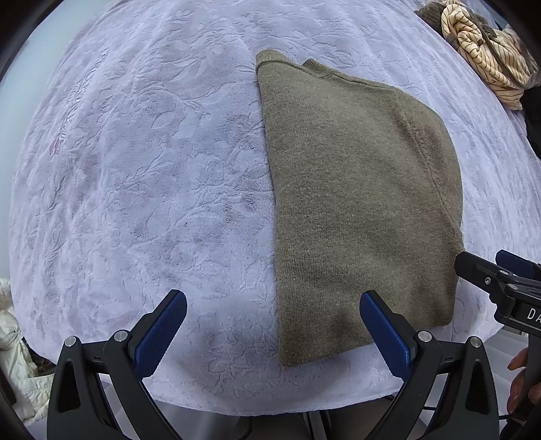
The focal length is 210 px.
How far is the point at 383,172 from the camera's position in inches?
7.24

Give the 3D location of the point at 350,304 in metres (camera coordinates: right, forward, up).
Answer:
(0.073, 0.174, -0.068)

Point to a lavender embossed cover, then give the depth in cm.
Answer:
(142, 176), 20.7 cm

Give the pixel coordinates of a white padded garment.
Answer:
(17, 358)

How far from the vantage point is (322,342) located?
170mm

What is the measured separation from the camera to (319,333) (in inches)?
6.72

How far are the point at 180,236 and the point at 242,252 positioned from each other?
0.067m

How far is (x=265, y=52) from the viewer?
192 mm

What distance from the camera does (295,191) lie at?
186mm

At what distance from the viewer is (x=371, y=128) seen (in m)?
0.190

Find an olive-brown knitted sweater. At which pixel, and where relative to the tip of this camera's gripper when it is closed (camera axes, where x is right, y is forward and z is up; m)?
[358, 189], offset (0.081, 0.050, 0.073)

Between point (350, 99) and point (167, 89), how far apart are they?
0.774 feet

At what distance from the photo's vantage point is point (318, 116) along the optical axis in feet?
0.604

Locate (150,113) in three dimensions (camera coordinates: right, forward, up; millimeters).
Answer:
(-156, 207, 152)

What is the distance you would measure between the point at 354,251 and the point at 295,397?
0.174 metres

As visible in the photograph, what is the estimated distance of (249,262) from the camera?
19.8cm

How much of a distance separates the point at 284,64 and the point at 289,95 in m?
0.054
